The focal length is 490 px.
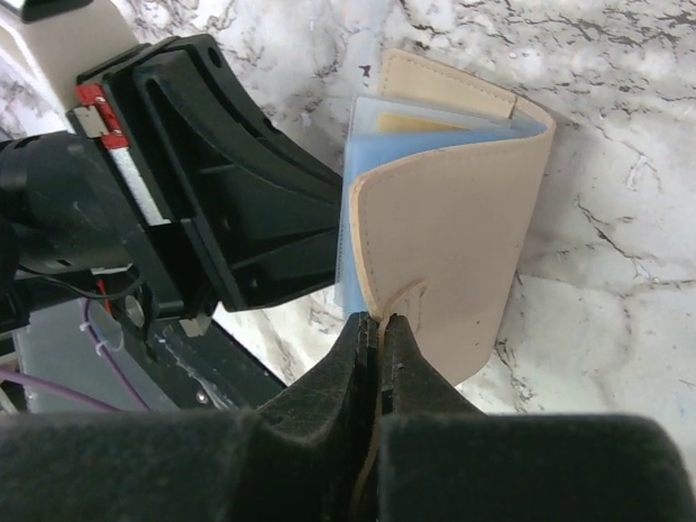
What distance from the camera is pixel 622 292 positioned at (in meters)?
0.16

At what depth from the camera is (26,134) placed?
0.53 m

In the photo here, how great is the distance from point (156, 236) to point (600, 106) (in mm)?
158

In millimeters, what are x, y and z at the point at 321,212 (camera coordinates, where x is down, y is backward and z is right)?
(-19, -193, -10)

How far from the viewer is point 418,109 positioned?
0.17 m

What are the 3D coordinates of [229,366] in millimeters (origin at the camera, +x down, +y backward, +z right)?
(80, -380, -89)

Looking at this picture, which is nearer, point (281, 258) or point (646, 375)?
point (646, 375)

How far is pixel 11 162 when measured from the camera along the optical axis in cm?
19.0

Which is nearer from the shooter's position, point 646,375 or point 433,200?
point 433,200

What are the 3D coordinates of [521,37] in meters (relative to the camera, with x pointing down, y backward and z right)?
(-0.079, -0.165, 0.061)

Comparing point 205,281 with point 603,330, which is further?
point 205,281

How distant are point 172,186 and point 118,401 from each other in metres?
0.48

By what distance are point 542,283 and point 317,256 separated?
9.2 centimetres

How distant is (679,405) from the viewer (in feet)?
0.53

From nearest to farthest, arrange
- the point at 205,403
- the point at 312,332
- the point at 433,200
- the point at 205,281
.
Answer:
the point at 433,200 → the point at 205,281 → the point at 312,332 → the point at 205,403

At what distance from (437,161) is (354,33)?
0.368 ft

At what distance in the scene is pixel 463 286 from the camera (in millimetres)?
163

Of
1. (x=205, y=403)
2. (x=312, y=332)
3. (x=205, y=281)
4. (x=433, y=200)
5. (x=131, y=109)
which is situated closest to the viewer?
(x=433, y=200)

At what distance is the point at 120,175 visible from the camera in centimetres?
16.5

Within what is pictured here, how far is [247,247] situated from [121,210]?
1.81 inches

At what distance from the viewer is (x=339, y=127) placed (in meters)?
0.23

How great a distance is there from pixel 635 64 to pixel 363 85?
4.48 inches

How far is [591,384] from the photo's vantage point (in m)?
0.18
